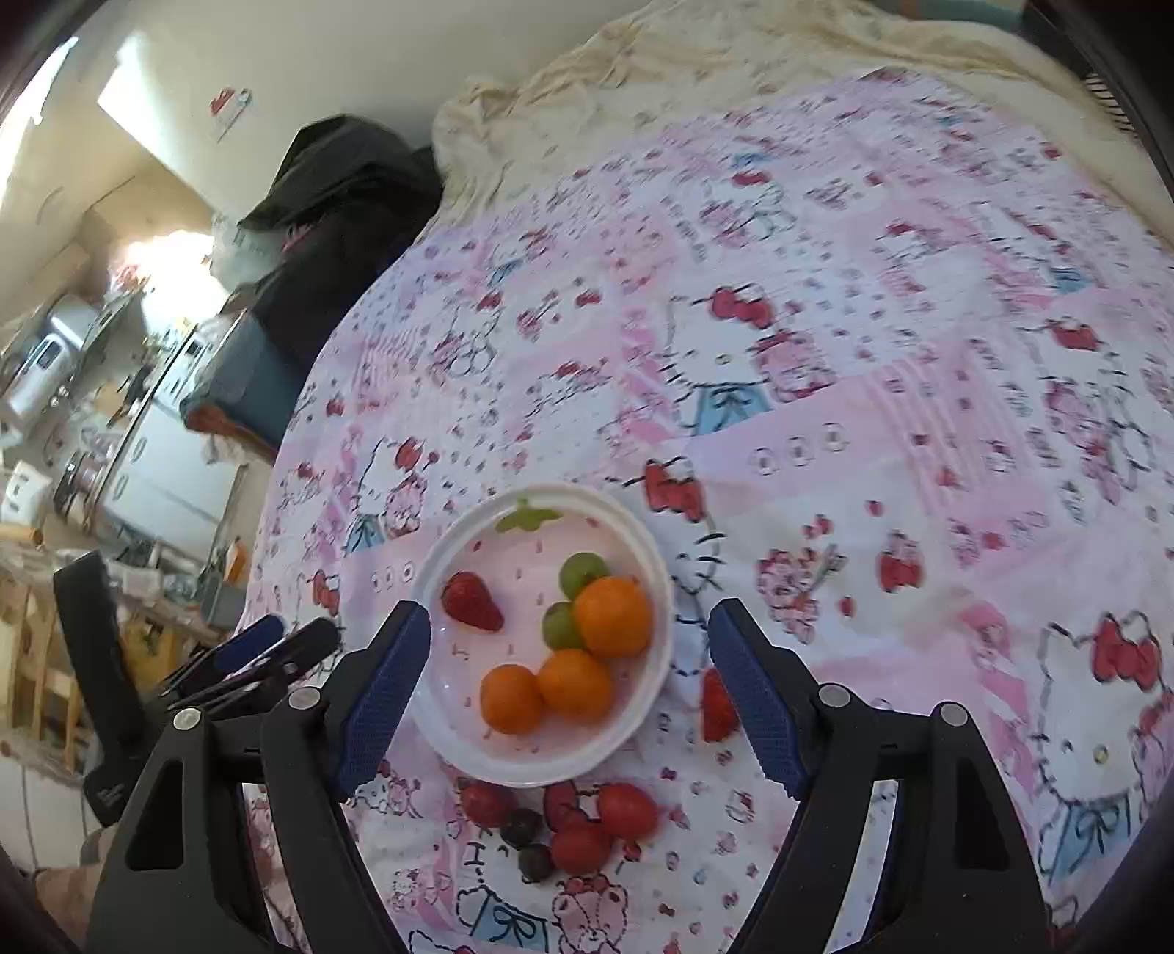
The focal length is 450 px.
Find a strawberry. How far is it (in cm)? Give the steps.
Position in the image: (467, 601)
Opposite edges: (453, 575), (482, 629)
Apparent span = √((482 − 453)² + (629 − 575)²) = 61 px
Real span ≈ 4.2 cm
Distance from the camera = focal length × real span / apparent span = 450 × 4.2 / 61 = 31.0 cm
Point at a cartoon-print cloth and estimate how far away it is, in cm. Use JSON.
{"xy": [853, 316], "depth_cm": 24.6}
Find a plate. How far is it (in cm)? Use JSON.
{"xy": [519, 561], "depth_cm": 31.9}
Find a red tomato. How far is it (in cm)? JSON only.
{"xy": [629, 813], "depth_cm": 18.1}
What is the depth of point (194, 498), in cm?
191.0
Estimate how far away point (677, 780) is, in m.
0.197
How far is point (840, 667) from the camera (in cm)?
18.1
